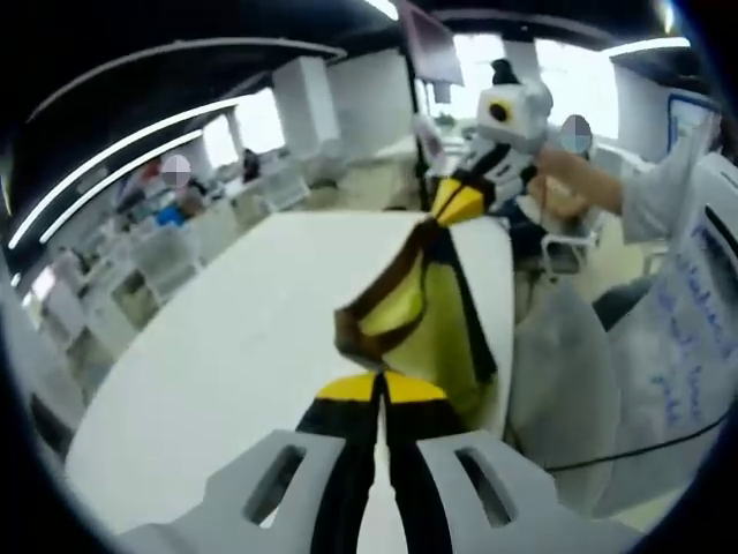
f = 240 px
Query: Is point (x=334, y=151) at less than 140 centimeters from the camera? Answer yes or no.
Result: No.
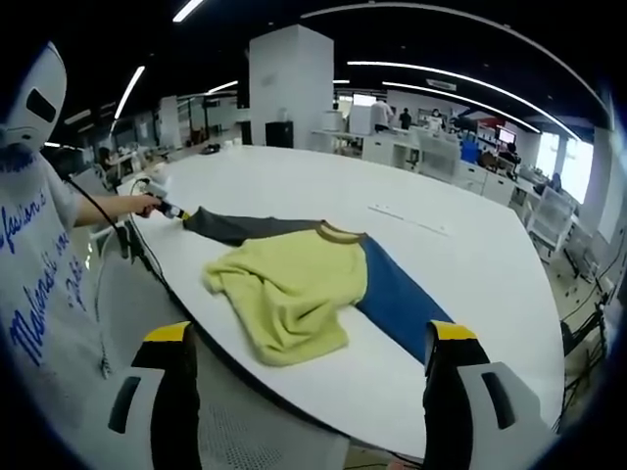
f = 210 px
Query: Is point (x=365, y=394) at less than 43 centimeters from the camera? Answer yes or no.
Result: Yes.
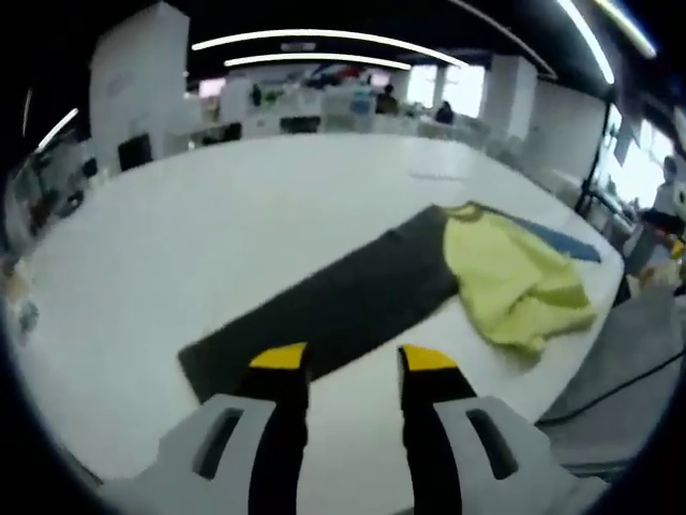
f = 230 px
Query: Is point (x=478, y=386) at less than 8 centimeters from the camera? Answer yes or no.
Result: No.
